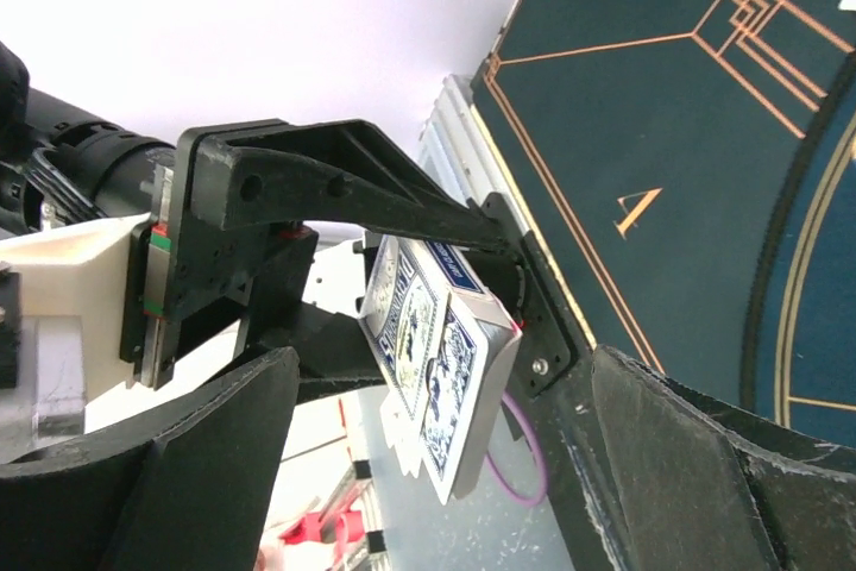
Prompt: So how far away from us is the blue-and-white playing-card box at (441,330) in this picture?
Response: About 17.0 cm.

